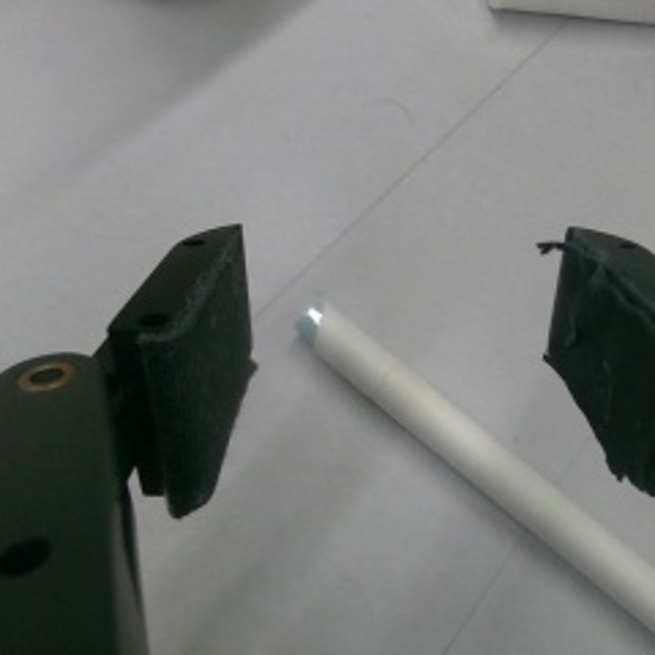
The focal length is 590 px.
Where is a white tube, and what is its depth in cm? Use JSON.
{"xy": [388, 383], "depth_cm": 15.3}
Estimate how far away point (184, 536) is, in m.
0.143
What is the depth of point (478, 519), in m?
0.154
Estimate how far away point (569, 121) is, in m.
0.208
